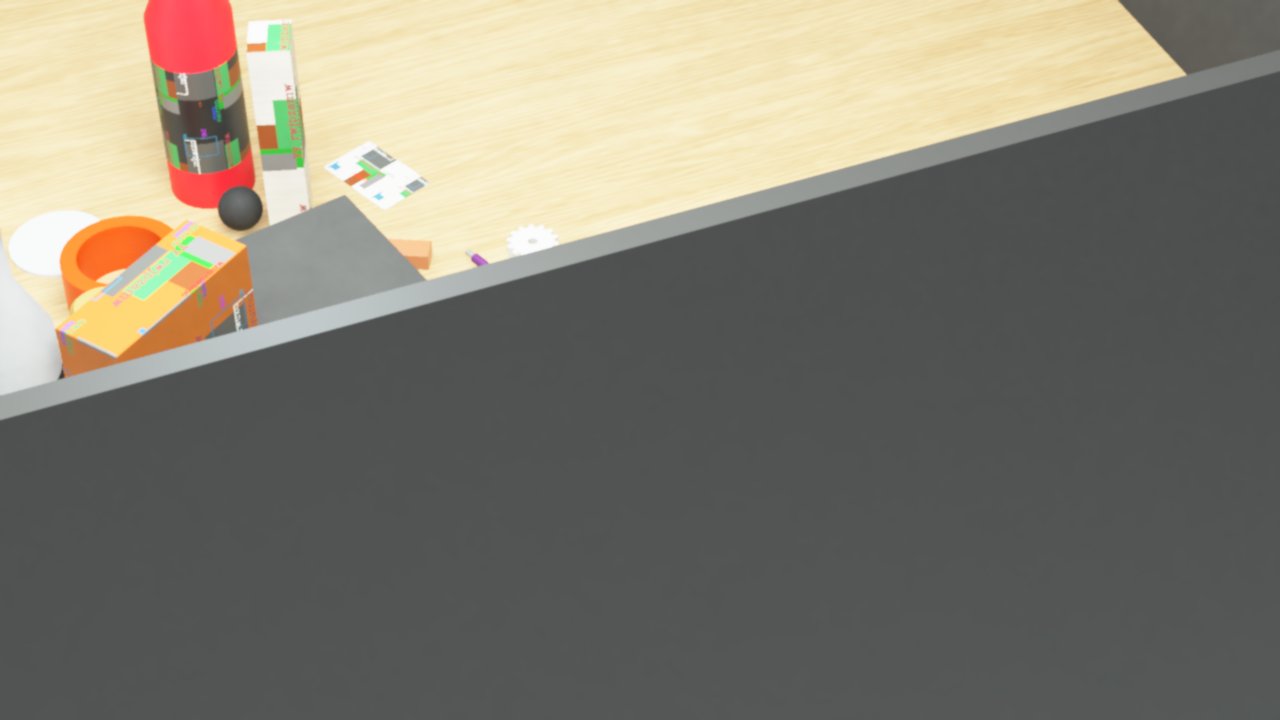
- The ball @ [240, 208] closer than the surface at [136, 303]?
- no
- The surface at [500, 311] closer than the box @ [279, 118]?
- yes
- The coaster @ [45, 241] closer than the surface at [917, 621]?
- no
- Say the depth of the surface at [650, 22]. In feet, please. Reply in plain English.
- Seen from the camera, the surface at [650, 22] lies at a depth of 8.7 feet.
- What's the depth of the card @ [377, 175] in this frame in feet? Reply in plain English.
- The scene depth at the card @ [377, 175] is 8.1 feet.
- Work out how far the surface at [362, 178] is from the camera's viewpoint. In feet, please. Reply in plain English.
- Relative to the camera, the surface at [362, 178] sits at a depth of 8.1 feet.
